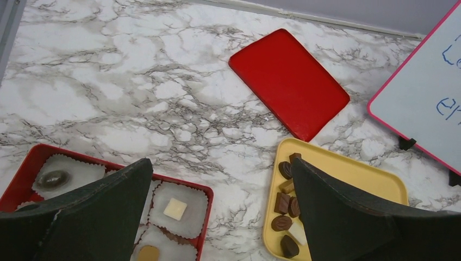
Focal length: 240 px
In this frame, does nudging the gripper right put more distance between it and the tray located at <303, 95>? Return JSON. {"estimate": false}
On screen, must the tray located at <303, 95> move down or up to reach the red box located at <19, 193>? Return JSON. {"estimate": "down"}
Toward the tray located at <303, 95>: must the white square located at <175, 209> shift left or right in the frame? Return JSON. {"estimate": "right"}
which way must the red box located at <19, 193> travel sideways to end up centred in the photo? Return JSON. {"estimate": "right"}
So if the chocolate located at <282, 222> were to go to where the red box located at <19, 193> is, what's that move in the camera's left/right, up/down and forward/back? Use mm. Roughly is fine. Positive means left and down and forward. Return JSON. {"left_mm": 362, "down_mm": -73, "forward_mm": -93}
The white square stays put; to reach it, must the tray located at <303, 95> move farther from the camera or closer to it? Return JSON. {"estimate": "closer"}
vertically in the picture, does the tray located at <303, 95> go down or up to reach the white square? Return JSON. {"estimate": "down"}
